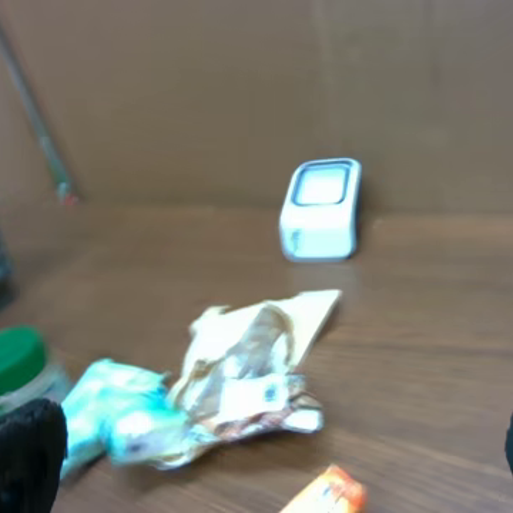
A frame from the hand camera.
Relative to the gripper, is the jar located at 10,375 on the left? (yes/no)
Yes
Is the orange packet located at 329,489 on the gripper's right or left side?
right
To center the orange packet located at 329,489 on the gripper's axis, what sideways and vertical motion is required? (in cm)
Move the gripper 2 centimetres to the right and 15 centimetres down.
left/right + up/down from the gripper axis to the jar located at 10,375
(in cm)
The sideways and vertical offset from the gripper's axis to the jar located at 10,375 is 22 centimetres to the left and 17 centimetres down.
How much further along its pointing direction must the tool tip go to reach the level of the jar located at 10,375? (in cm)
Something like 22 centimetres.
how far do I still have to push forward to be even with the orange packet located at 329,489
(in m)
About 0.11 metres along the axis.
